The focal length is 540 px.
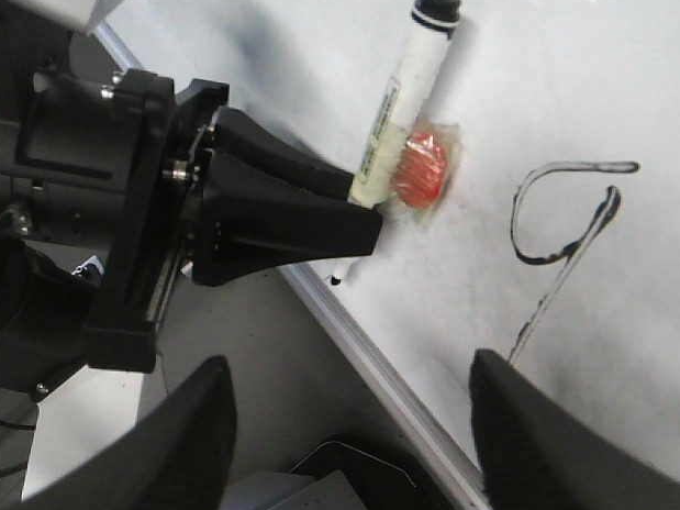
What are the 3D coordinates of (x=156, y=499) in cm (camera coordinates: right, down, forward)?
(-2.4, 3.2, 7.3)

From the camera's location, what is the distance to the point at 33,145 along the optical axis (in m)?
0.18

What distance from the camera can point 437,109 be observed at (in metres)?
0.21

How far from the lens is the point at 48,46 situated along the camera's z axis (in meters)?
0.19

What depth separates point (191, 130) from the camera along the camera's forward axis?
0.672ft

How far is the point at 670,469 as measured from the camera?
0.565 ft

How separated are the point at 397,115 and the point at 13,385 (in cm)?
39.2

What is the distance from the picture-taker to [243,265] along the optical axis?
0.700 feet

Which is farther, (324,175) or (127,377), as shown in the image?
(127,377)

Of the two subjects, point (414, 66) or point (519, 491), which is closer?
point (519, 491)

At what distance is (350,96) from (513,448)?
187mm

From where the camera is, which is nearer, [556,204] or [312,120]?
[556,204]

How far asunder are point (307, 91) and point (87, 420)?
1.125 feet

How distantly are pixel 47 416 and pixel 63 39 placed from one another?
0.36 meters

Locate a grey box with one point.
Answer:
[322, 488]

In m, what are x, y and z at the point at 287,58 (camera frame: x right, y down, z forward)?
(-0.027, -0.099, 0.272)

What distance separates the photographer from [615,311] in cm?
17.2

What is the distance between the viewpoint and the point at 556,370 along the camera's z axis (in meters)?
0.20
